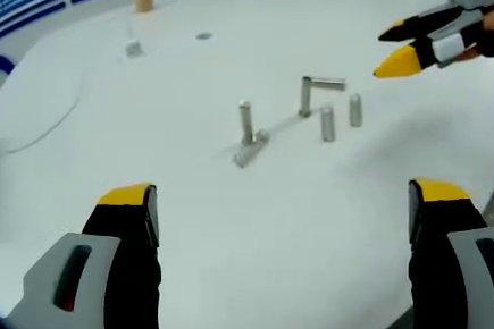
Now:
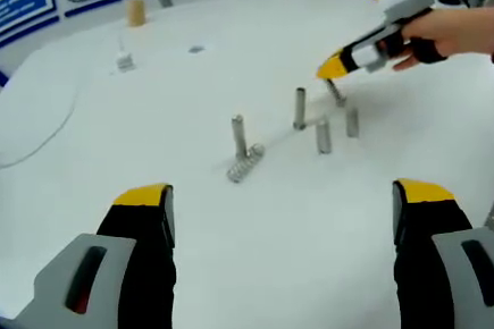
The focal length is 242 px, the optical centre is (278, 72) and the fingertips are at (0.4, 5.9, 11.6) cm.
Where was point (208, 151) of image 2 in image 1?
[214, 137]
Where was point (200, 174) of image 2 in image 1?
[204, 160]
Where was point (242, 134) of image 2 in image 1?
[249, 120]
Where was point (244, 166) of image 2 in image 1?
[250, 152]
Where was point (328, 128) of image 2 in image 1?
[332, 117]
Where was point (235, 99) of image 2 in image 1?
[242, 86]
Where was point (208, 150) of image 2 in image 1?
[214, 136]
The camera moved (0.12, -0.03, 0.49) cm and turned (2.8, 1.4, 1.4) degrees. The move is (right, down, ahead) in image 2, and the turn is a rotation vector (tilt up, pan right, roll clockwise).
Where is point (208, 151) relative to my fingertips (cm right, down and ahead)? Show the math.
Same point in image 1: (214, 137)
Lens distortion: small
Without the rotation = (214, 137) rotated by (-2.8, -1.4, -1.4) degrees = (208, 152)
Disparity in y = 152 - 151 = 1 px, too small to triangulate
Depth by eye: about 27.2 cm
Right of the camera: about -8.4 cm
Down from the camera: about 9.5 cm
Offset = (right, down, depth) - fingertips = (-8.4, 9.5, 27.2) - (0.4, 5.9, 11.6) = (-8.8, 3.6, 15.6) cm
Would the fingertips close on that exact spot? no
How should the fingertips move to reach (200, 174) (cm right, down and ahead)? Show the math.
Same point in image 1: (204, 160)
Lens distortion: too large to triangulate
Depth by eye: about 24.1 cm
Right of the camera: about -8.6 cm
Down from the camera: about 11.2 cm
Offset = (right, down, depth) - fingertips = (-8.6, 11.2, 24.1) - (0.4, 5.9, 11.6) = (-9.0, 5.3, 12.5) cm
Would the fingertips close on that exact spot? no
